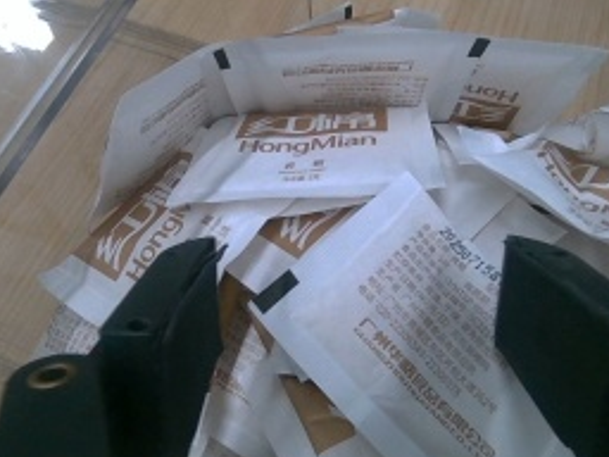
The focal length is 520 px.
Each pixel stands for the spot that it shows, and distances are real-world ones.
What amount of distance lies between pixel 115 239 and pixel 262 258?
42mm

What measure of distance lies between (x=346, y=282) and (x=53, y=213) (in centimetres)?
14.4

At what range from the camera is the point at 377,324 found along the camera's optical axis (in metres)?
0.105

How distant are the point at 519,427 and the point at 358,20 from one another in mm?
106

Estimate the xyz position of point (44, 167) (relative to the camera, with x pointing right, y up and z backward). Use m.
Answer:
(-0.106, 0.025, -0.211)

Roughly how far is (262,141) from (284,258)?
0.120 feet

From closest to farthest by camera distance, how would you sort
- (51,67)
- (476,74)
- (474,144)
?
(474,144), (476,74), (51,67)

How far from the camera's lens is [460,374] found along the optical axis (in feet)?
0.333

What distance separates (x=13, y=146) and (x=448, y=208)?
0.183 meters

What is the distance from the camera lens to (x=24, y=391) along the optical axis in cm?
5.9

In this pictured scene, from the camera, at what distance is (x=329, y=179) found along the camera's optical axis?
0.128 m

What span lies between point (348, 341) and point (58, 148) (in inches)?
6.53

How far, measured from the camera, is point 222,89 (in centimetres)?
14.8

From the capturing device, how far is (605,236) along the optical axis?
0.346 ft

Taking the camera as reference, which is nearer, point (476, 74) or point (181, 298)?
point (181, 298)

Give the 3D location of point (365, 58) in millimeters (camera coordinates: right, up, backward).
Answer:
(16, 45, -138)

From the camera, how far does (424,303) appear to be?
107 mm

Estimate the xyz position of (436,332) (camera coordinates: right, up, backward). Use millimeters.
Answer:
(27, -21, -105)

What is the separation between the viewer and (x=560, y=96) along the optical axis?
14.6 cm

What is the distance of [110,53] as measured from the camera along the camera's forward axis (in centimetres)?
23.2

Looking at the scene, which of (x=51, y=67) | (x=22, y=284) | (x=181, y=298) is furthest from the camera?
(x=51, y=67)

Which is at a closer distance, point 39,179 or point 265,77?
point 265,77
